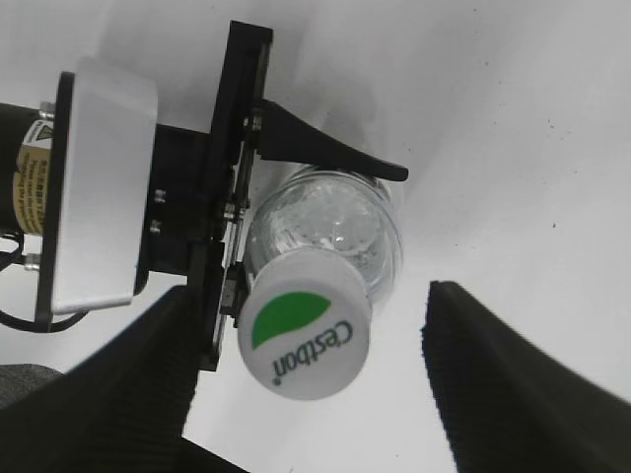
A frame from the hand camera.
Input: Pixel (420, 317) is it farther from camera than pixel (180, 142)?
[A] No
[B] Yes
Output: B
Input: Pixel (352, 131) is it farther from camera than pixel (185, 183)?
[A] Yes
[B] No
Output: A
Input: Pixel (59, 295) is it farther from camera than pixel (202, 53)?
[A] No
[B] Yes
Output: A
